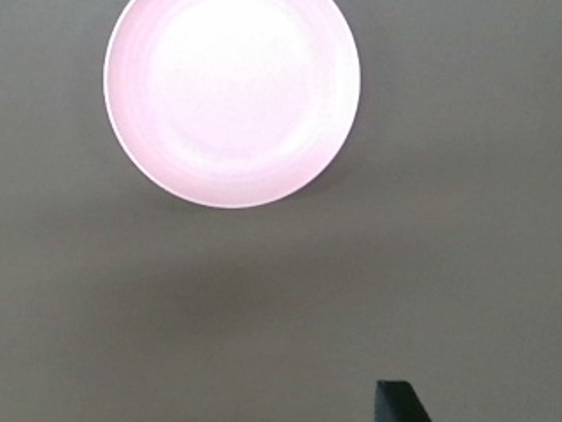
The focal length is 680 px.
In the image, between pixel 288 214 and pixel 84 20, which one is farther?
pixel 288 214

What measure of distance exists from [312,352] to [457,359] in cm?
12.3

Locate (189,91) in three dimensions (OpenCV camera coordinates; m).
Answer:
(-0.073, -0.095, 0.532)

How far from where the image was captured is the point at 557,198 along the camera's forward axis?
579 millimetres

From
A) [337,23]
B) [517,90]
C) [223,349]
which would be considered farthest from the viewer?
[223,349]

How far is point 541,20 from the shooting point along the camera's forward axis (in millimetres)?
543

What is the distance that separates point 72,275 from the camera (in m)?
0.569

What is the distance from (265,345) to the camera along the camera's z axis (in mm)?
593

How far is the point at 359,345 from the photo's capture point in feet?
1.960

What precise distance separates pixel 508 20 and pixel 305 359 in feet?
1.066

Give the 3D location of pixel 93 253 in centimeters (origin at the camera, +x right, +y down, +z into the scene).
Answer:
(-15.8, 3.5, 56.5)

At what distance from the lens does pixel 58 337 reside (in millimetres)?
581

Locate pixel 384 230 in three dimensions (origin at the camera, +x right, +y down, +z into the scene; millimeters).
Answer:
(84, 15, 575)

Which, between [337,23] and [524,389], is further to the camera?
[524,389]

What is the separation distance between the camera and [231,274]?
0.576 metres

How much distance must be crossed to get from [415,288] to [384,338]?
0.168ft

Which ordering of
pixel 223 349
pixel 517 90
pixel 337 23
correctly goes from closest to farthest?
pixel 337 23
pixel 517 90
pixel 223 349

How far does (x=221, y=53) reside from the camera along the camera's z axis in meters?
0.527

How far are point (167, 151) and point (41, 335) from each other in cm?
19.9

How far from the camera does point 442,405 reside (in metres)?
0.615

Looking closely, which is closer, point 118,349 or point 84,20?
point 84,20

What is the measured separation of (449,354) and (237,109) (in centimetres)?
27.6

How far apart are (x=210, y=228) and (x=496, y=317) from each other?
251 millimetres
